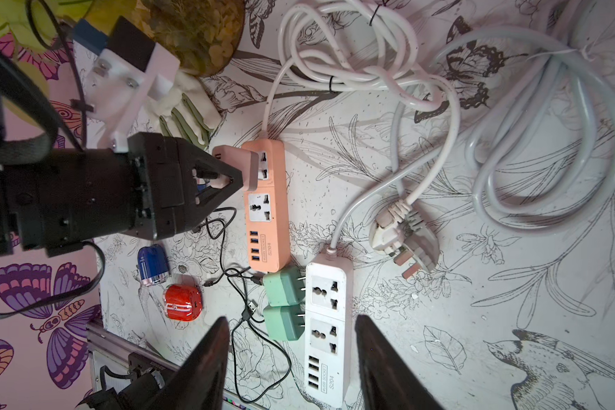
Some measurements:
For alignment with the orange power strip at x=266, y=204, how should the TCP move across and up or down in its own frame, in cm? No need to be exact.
left by 3 cm, down by 5 cm

